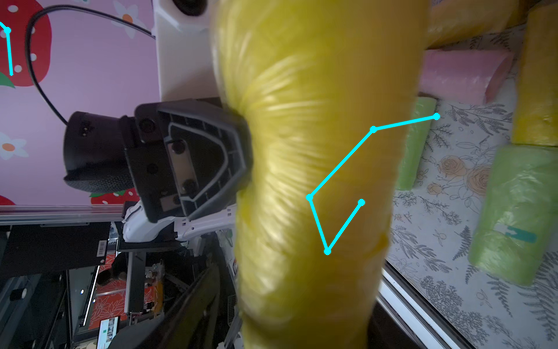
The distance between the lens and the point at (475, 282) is 26.0 cm.
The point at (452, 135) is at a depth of 29.2 cm.
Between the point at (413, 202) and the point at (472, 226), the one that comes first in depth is the point at (472, 226).
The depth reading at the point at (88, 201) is 57.5 cm.
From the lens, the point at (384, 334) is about 6.1 cm away.
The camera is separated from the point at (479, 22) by 25.2 cm.
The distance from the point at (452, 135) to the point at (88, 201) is 87.5 cm.
